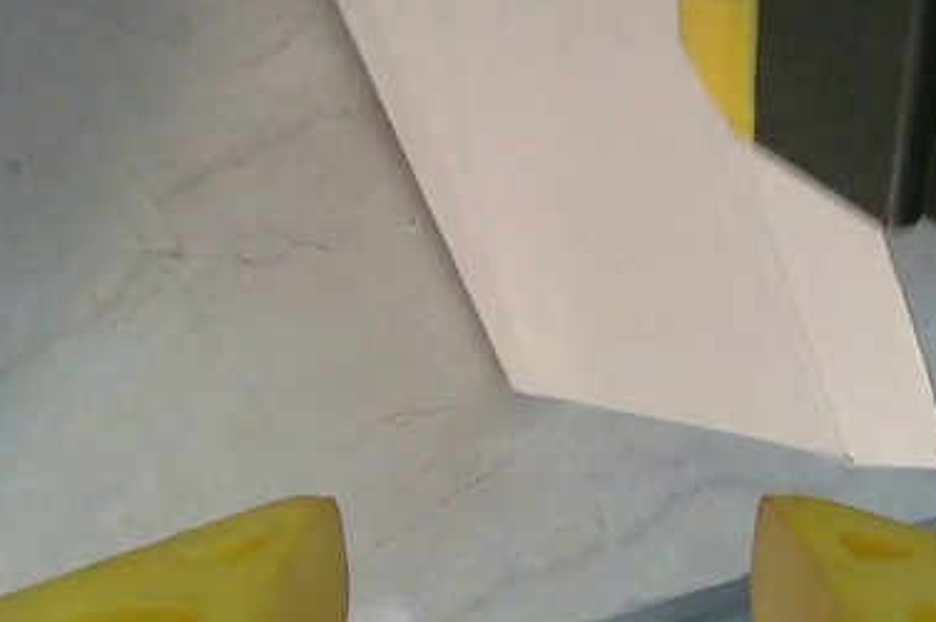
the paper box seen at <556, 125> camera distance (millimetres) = 280
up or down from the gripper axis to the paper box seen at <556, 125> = down
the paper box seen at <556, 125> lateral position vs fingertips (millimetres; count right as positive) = 4
